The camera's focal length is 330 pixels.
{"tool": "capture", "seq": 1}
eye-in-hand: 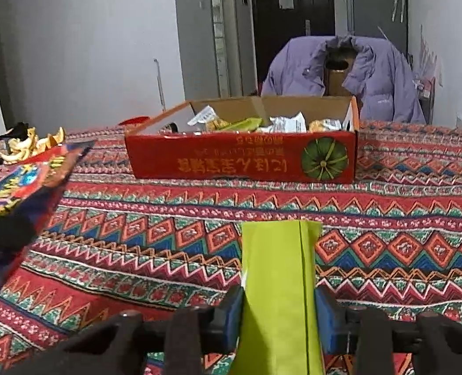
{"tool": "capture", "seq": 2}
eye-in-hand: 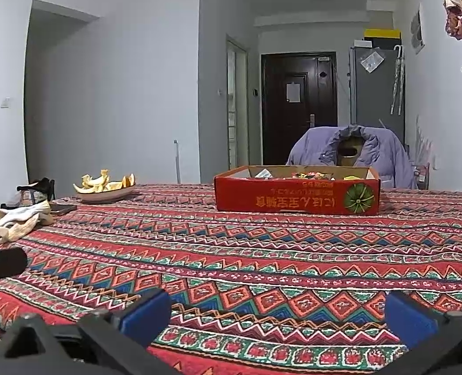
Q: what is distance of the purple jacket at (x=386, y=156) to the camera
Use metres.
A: 1.33 m.
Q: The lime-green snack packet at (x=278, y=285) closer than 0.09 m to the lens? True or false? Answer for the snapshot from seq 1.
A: False.
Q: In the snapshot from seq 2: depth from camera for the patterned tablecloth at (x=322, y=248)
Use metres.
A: 0.43 m.
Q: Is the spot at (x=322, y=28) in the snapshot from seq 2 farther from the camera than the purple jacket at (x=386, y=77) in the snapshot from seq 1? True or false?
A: True.
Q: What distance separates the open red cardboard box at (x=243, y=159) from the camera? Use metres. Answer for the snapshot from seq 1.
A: 0.42 m.
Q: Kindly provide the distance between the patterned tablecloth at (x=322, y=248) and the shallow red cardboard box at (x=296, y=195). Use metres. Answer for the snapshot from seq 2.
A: 0.20 m.
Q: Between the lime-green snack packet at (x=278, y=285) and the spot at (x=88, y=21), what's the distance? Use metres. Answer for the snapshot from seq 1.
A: 3.56 m.
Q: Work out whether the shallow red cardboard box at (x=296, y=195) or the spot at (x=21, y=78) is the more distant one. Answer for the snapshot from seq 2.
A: The spot at (x=21, y=78).
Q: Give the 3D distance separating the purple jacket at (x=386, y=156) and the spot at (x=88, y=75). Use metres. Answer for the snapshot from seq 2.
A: 3.43 m.
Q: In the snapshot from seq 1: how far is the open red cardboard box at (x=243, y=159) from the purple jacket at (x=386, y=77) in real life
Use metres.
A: 0.92 m.
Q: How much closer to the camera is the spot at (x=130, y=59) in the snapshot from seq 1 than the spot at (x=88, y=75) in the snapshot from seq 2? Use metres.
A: 0.59 m.
